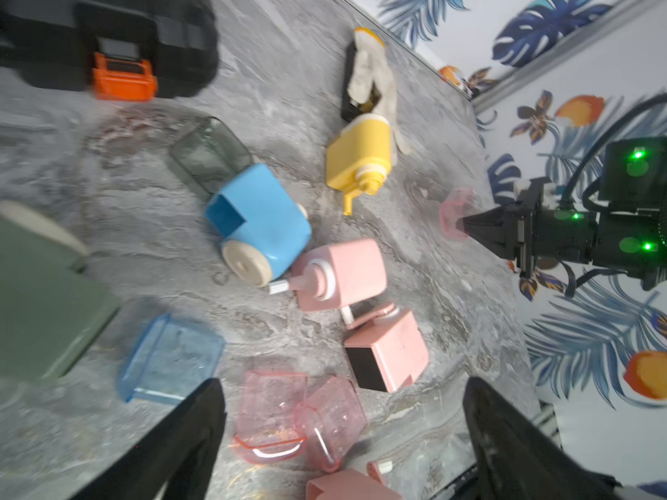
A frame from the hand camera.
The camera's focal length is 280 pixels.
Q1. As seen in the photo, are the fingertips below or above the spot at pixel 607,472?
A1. Above.

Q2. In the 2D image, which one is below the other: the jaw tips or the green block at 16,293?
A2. The jaw tips.

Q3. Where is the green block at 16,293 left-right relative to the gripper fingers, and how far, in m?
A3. 0.163 metres to the left.

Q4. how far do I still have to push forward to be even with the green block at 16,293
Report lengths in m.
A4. Around 0.049 metres.

